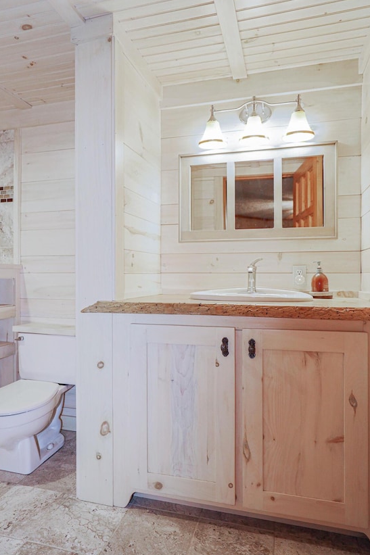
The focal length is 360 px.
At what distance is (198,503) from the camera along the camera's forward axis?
1564 millimetres

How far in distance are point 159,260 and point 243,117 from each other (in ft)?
3.16

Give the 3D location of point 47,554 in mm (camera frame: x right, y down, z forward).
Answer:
(-515, 1035, 1325)

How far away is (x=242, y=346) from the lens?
4.75 ft

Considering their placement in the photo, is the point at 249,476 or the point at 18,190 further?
the point at 18,190

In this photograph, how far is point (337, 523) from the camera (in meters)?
1.37

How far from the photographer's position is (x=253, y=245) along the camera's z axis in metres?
2.07

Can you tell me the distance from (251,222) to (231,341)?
0.87 meters

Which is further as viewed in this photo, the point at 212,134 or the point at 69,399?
the point at 69,399

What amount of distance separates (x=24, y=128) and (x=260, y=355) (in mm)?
2194

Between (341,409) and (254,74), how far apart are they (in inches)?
70.9

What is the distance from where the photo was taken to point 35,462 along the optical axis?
1923 millimetres

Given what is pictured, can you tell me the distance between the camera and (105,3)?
1.51 meters

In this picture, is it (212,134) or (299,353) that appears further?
(212,134)

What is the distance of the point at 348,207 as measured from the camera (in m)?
1.95

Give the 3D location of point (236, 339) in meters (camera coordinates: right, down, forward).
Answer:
(0.21, 0.25, 1.46)

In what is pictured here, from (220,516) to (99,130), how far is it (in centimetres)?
179

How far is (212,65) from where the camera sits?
1.97 m

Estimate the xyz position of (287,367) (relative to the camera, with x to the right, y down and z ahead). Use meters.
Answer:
(0.40, 0.35, 1.40)

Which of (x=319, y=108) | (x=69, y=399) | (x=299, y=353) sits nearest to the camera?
(x=299, y=353)

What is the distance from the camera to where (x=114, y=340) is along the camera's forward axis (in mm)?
1611

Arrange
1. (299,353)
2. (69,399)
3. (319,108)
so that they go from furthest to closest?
1. (69,399)
2. (319,108)
3. (299,353)

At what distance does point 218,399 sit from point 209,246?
0.97 meters
